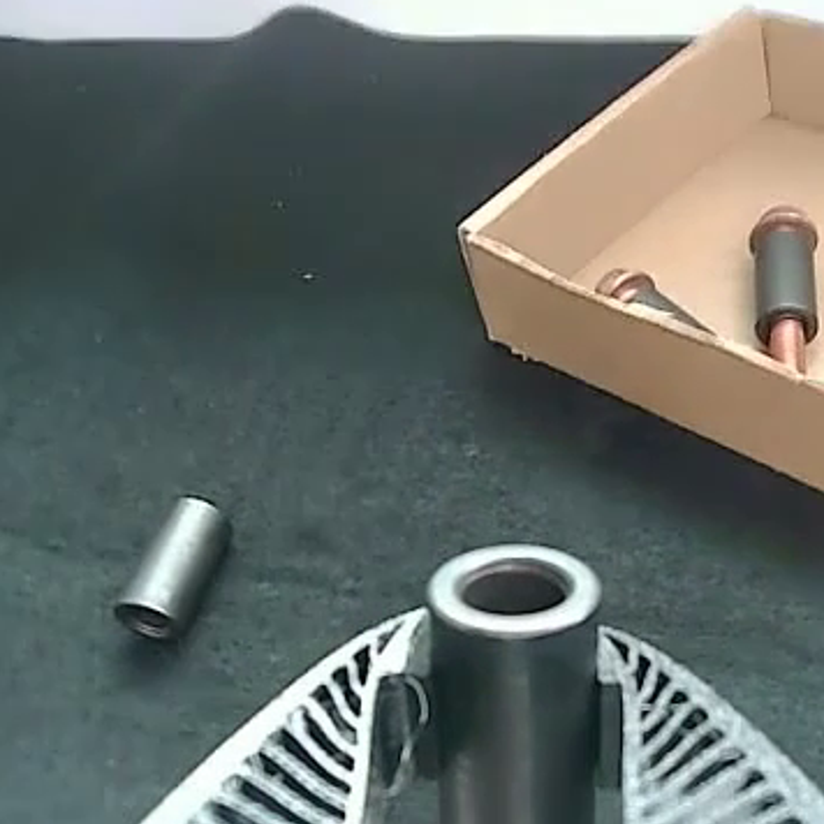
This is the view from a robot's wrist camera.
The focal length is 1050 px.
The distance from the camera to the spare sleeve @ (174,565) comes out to 295 mm.
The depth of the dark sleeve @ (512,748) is 118 mm.
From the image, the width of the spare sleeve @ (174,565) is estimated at 20 mm.
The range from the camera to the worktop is 439 mm.
